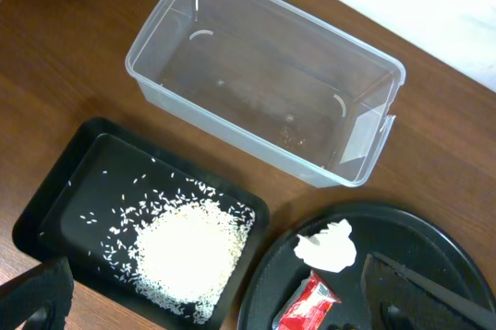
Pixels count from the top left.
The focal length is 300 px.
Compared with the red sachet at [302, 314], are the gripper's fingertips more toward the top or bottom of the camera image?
top
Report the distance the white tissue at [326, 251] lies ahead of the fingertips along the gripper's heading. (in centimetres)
around 22.2 cm
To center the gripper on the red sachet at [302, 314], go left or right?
right
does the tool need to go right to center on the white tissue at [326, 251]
yes
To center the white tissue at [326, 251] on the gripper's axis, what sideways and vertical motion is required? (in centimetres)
13.5 cm right and 19.3 cm down
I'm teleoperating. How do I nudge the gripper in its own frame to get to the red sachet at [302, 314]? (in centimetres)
10.6 cm right, 27.0 cm down and 18.9 cm forward
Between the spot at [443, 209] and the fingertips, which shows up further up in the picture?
the spot at [443, 209]
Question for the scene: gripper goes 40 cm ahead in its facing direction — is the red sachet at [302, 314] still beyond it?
no
